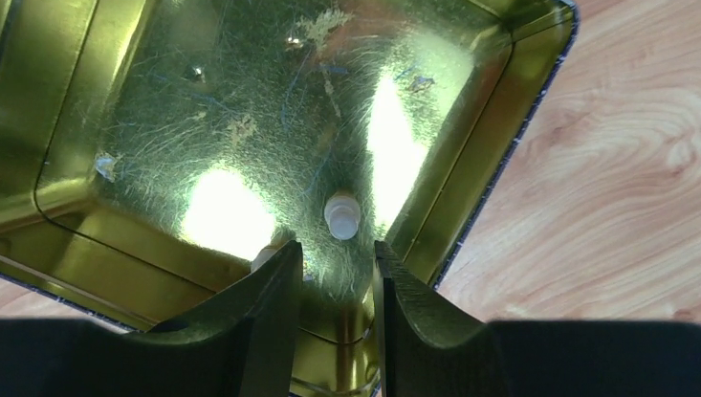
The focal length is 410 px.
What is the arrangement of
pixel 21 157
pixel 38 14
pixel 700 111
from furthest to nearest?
pixel 700 111
pixel 21 157
pixel 38 14

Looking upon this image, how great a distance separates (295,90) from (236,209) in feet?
0.199

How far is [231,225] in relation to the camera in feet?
0.633

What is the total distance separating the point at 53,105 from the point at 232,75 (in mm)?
73

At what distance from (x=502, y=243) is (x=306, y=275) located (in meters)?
0.096

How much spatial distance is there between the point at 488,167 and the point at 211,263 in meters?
0.132

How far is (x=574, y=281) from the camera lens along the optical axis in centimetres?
20.3

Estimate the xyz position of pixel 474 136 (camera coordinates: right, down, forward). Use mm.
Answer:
(55, -28, 181)

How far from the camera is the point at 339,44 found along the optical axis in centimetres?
17.7

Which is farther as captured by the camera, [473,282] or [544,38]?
[473,282]

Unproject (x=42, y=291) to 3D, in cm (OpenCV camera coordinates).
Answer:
(-10.8, 3.3, 14.4)

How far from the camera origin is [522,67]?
162 millimetres

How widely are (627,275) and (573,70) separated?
10.5cm

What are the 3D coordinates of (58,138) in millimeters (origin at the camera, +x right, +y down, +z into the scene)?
(-127, -26, 179)

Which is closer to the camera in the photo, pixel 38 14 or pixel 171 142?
pixel 38 14

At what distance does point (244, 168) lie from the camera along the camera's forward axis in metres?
0.188

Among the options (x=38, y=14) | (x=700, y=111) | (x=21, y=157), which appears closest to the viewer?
(x=38, y=14)

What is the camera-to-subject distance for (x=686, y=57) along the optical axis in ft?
0.602

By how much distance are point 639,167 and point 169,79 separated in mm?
220

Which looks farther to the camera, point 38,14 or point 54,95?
point 54,95

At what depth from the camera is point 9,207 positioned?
0.165 meters

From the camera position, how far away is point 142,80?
179mm

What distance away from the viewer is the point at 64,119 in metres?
0.177
